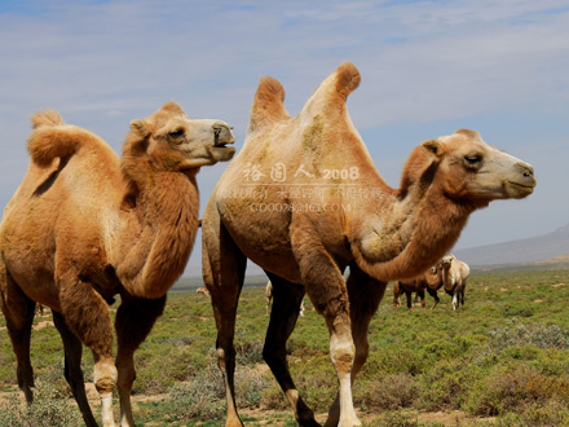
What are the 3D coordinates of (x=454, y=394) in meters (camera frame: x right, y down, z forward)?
(2.15, 2.28, 10.21)

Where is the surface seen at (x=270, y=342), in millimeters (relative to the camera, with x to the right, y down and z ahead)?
(-146, 1399, 8843)

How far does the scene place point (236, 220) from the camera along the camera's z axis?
8.22m

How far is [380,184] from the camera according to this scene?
7.46m

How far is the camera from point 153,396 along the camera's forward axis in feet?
44.5

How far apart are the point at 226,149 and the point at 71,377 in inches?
127

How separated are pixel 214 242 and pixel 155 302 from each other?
3.12 feet

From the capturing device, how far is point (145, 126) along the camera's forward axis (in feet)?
25.5

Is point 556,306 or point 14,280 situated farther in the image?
point 556,306

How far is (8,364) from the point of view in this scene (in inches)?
748

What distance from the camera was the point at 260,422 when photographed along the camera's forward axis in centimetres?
1026

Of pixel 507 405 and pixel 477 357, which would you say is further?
pixel 477 357

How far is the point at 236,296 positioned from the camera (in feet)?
28.5

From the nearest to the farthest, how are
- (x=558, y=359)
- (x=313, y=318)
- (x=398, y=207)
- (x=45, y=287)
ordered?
1. (x=398, y=207)
2. (x=45, y=287)
3. (x=558, y=359)
4. (x=313, y=318)

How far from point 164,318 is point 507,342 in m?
24.7

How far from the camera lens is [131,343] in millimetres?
8174

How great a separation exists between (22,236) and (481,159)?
15.6 feet

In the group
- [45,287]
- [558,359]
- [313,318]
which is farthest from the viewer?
[313,318]

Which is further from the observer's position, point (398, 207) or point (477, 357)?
point (477, 357)

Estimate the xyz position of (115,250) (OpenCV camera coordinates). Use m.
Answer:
(-1.60, 0.35, 7.77)

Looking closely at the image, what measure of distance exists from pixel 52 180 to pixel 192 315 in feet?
102

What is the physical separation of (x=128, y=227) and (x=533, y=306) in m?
25.0

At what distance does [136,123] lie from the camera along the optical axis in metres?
7.73
